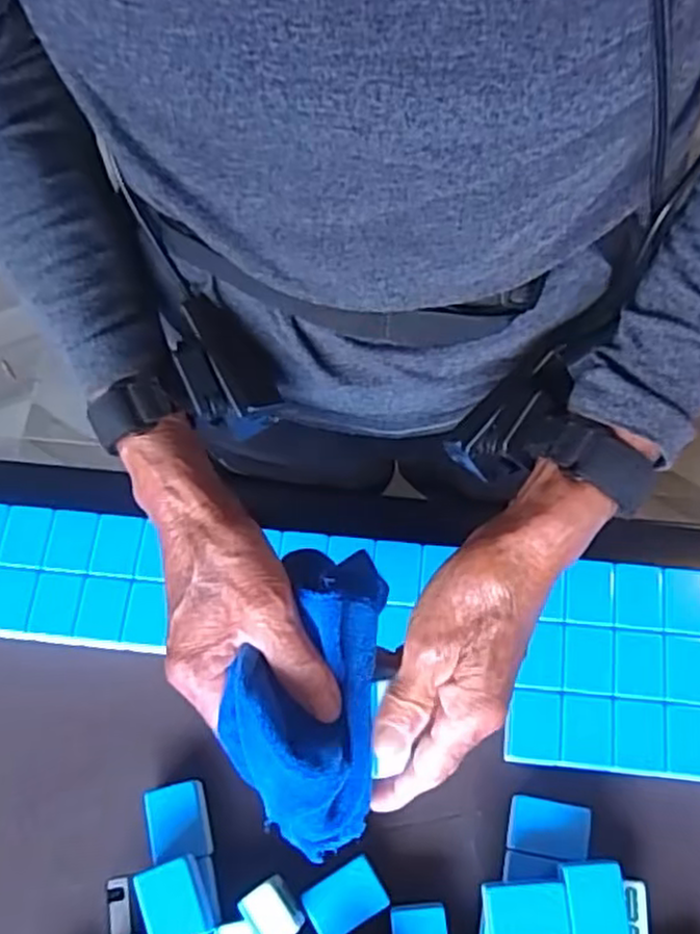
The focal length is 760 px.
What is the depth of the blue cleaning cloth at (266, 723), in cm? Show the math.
Opposite edges: (313, 549), (289, 845)
True size ≈ 15.1 cm
Size in pixels = √((313 − 289)² + (845 − 549)²) = 297 px
Depth = focal length × true size / size in pixels = 760 × 15.1 / 297 = 38.6 cm
